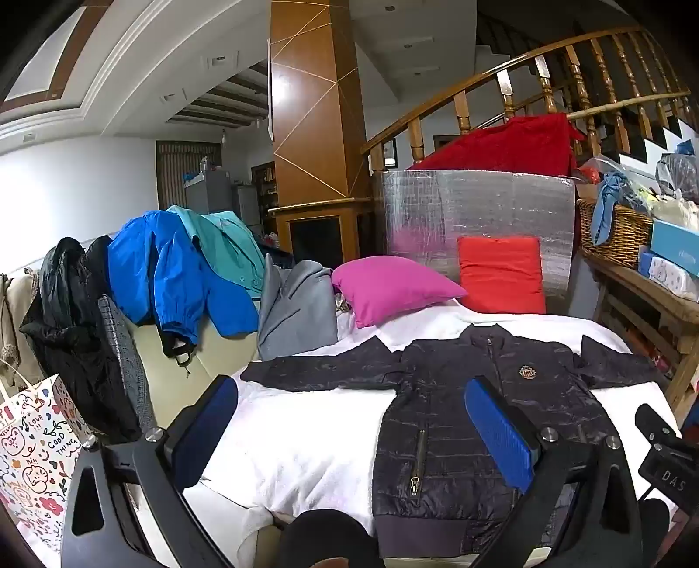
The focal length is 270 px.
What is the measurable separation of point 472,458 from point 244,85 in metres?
4.169

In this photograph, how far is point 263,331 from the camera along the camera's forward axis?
2.638ft

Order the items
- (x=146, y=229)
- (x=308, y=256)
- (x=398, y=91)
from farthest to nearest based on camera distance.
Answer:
(x=398, y=91), (x=308, y=256), (x=146, y=229)

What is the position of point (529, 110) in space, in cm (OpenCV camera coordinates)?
(161.6, -169.0, 152.2)

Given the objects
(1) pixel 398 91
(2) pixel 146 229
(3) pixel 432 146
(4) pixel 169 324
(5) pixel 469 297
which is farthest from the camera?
(3) pixel 432 146

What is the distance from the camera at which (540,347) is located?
610 mm

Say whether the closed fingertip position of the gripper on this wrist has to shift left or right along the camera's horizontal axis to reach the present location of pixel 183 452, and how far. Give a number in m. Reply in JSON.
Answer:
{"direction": "left", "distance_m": 0.054}

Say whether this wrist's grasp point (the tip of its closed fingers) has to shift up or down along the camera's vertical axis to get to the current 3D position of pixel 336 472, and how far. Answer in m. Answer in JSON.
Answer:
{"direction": "down", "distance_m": 0.267}

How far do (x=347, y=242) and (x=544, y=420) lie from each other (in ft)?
3.297

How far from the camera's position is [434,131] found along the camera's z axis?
371.1 centimetres

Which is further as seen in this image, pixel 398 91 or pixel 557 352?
pixel 398 91

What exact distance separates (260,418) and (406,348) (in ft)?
1.335

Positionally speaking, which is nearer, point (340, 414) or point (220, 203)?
point (340, 414)

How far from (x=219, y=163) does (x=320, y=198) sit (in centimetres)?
452.8

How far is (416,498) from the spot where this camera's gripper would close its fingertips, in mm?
346

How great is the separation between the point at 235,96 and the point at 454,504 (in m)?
4.515

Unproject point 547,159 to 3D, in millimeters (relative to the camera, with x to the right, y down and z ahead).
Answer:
(905, -636, 842)

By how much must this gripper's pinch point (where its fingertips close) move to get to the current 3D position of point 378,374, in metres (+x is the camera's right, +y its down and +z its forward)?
(0.064, 0.131, 0.444)

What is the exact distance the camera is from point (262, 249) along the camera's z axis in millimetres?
949

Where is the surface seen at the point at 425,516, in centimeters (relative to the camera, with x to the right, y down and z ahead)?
(11.4, 32.3, 28.7)

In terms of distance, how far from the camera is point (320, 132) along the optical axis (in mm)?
1019

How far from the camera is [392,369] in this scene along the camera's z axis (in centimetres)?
58.4

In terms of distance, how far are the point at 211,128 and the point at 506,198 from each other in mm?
4939

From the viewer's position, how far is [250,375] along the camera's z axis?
2.218 ft

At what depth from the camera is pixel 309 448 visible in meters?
0.450

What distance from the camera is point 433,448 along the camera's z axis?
0.401 meters

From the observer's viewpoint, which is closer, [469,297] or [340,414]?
[340,414]
